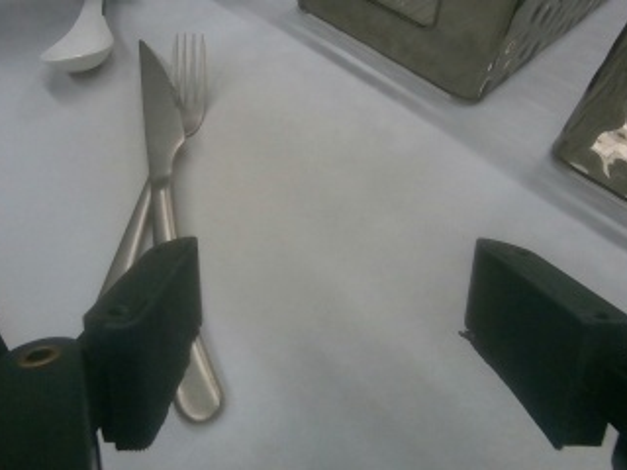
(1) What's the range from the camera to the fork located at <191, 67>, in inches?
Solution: 11 inches
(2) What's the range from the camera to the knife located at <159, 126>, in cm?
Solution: 23 centimetres
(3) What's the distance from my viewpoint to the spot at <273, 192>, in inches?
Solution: 8 inches
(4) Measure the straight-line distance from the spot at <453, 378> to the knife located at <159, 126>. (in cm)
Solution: 19 centimetres
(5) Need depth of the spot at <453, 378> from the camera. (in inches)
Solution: 6 inches
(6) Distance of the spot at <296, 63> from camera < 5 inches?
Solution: No
